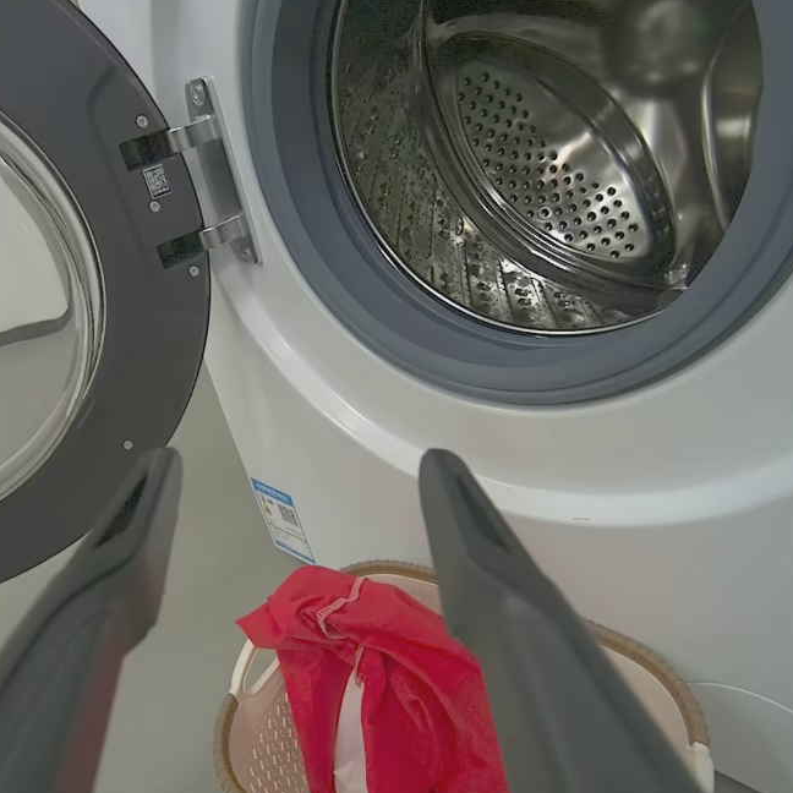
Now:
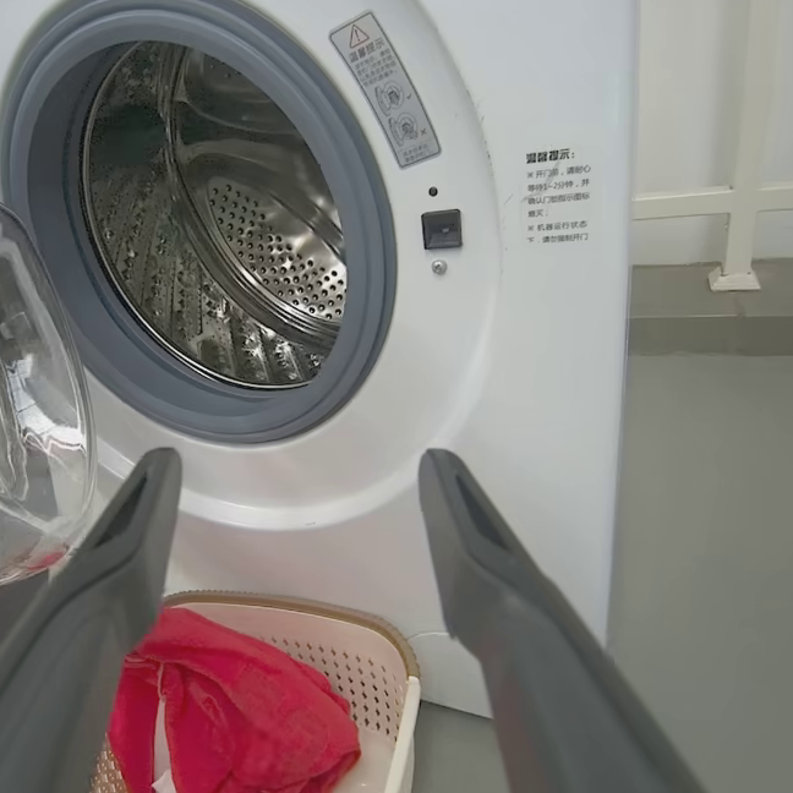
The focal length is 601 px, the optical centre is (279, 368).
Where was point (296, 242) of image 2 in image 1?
[564, 149]
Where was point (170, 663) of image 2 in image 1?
[372, 648]
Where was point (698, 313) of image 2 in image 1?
out of view
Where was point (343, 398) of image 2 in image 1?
[686, 359]
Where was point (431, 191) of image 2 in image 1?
out of view
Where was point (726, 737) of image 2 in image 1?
out of view
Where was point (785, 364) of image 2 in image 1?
out of view
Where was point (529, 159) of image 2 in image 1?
out of view
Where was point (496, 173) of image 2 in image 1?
out of view
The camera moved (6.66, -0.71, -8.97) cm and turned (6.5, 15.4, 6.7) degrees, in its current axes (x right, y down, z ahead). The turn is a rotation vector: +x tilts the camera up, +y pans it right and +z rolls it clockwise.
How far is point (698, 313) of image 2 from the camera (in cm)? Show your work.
In image 1: out of view, so can't triangulate
Depth by eye ≈ 89.8 cm
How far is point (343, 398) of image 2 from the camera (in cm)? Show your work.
In image 1: (686, 359)
Lens distortion: small
Corrected for the turn = (686, 359) rotated by (-6.5, -15.4, -6.7) degrees = (483, 392)
Disparity in x = 483 − 343 = 140 px
Pixels from centre = 483 − 279 = 204 px
Depth = (focal length × move right − pixels from centre × move ahead) ÷ disparity = (601 × 6.66 − 204 × (-8.97)) ÷ 140 = (4002.66 − (-1829.88)) ÷ 140 = 5832.54 ÷ 140 = 41.7 cm
